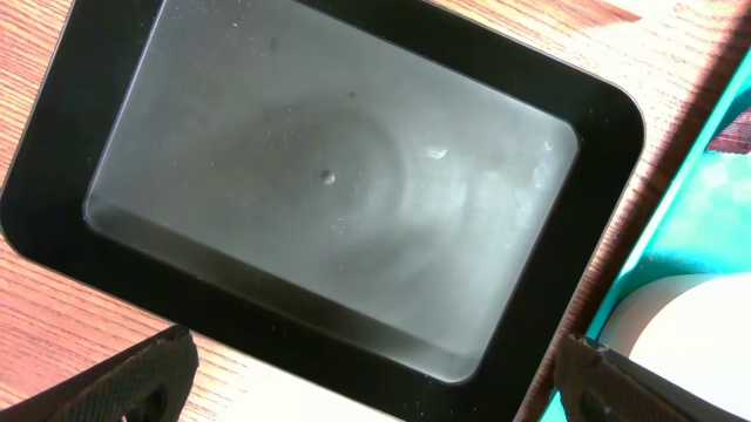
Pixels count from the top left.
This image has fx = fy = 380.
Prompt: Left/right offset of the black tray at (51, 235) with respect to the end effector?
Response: left 17.3 cm

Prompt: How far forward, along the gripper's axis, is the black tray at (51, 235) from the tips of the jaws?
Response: ~10.4 cm

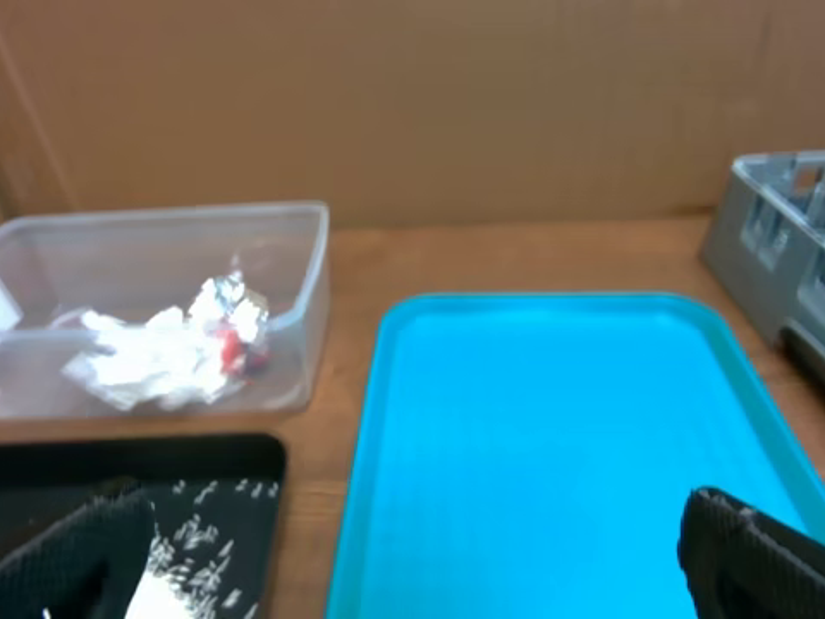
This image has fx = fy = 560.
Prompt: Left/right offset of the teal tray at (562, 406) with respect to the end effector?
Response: right 11.3 cm

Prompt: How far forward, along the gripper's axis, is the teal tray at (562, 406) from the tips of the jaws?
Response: ~28.9 cm

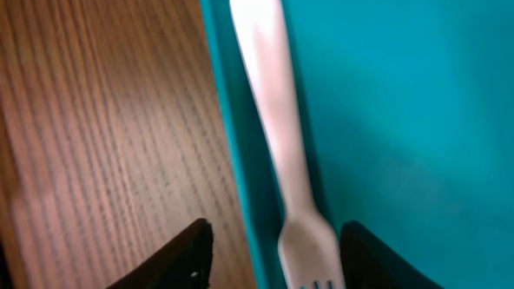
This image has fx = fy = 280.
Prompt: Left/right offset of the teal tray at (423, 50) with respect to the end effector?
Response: right 6.4 cm

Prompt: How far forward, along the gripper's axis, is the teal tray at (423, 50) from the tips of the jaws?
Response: ~5.3 cm

